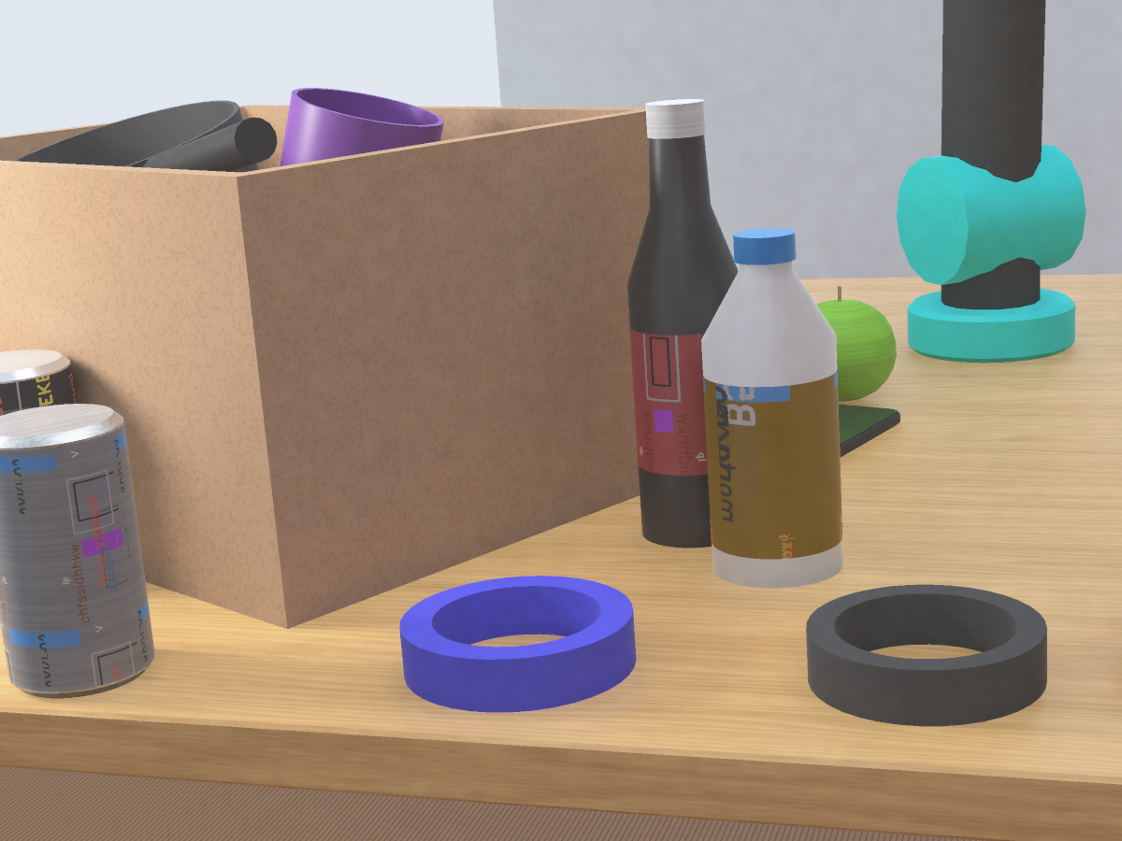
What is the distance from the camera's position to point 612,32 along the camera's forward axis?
19.793 ft

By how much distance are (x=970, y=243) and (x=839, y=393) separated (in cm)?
17.1

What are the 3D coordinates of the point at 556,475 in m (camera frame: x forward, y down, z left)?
(1.000, 0.030, 0.002)

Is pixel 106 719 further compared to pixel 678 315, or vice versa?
pixel 678 315

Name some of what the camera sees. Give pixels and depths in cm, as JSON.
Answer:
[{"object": "bottle", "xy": [675, 325], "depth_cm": 92.4}]

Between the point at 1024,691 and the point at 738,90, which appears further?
the point at 738,90

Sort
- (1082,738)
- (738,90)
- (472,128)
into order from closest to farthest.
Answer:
(1082,738), (472,128), (738,90)

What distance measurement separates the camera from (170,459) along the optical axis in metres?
0.916

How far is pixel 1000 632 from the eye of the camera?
2.543 feet

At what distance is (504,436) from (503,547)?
6.1 cm

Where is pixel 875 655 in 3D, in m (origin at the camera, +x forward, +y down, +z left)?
(0.731, 0.095, -0.128)

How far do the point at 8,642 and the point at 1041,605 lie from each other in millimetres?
473

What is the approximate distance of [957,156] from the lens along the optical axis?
1.311 m

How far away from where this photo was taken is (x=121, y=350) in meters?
0.926

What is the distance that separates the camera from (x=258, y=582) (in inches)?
34.83

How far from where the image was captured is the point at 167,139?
1.172 metres

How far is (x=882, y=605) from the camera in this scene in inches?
31.32

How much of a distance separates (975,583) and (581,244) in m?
0.284
